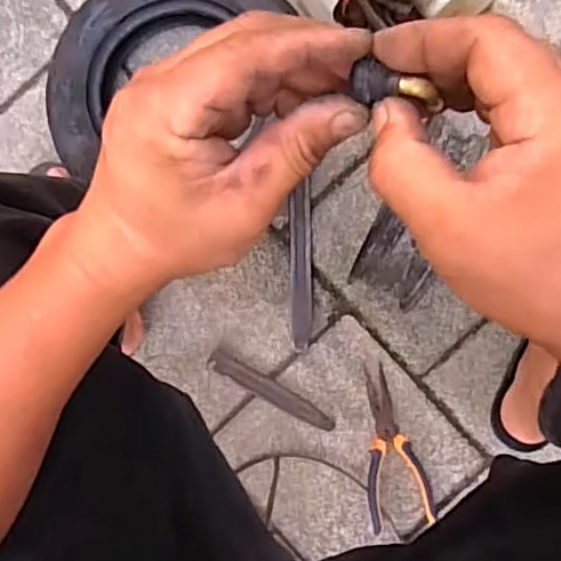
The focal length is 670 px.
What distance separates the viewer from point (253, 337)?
859mm

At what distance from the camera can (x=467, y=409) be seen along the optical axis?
85.0cm

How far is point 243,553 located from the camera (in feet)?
1.692

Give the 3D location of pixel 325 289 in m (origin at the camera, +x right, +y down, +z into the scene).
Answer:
(0.057, 0.010, 0.856)

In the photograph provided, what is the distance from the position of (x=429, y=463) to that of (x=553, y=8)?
596 millimetres

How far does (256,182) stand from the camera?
0.911 feet

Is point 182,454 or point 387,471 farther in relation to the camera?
point 387,471

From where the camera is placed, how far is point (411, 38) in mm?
248

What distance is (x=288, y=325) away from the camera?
33.72 inches

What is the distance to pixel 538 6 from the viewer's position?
2.720 ft

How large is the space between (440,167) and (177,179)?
0.102 m

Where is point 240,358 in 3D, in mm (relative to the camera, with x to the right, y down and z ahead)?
(-50, 96, 861)

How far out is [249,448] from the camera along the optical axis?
865 millimetres

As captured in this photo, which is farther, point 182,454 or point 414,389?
point 414,389

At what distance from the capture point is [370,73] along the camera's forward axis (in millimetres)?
263

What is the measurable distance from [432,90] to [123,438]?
0.308m

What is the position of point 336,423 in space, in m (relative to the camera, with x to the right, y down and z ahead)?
(0.070, 0.175, 0.856)

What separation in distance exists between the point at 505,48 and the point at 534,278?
0.269ft

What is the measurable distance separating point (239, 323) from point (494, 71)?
65.5cm

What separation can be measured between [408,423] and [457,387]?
7.5 centimetres
